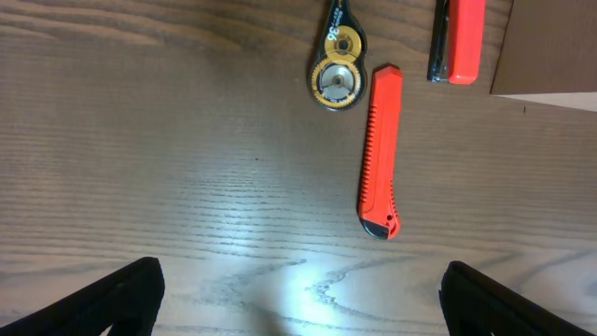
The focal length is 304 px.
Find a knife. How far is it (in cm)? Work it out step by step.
Pixel: (380, 149)
Opposite edges: (378, 235), (382, 67)
Size in the image = √((382 - 378)² + (235 - 67)²) = 168 px
Physical size ≈ 14.4 cm
Depth = focal length × physical size / size in the image = 304 × 14.4 / 168 = 26.1 cm
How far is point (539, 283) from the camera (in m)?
0.321
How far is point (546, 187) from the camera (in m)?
0.297
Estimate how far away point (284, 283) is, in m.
0.288
